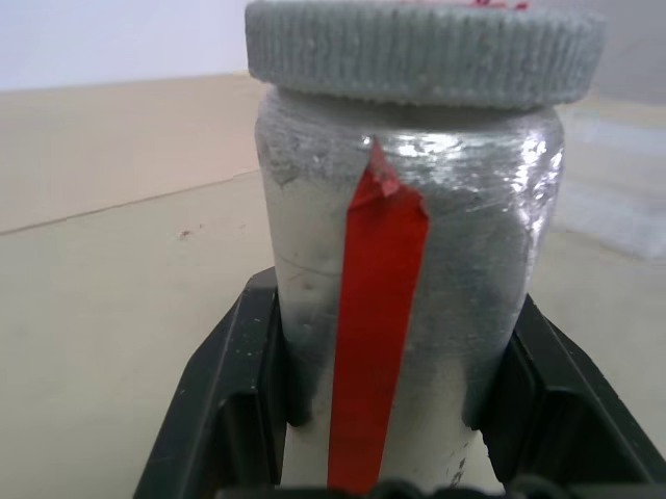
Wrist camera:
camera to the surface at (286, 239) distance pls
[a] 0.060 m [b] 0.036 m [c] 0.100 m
a
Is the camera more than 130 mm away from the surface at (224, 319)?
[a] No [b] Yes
a
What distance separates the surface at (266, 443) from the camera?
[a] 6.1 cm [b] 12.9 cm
a
